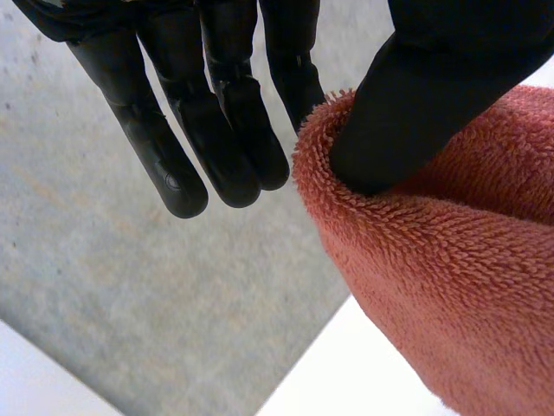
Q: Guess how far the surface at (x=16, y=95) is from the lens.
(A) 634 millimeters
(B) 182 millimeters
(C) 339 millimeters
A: A
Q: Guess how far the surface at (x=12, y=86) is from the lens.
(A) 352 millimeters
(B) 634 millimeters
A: B
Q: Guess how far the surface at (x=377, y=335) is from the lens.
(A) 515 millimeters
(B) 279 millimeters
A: A
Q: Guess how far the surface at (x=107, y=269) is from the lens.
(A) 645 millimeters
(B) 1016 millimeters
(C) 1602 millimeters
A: A
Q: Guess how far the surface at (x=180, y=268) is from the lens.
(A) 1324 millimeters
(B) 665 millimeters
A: B
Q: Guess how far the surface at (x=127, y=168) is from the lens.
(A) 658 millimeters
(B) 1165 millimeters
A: A
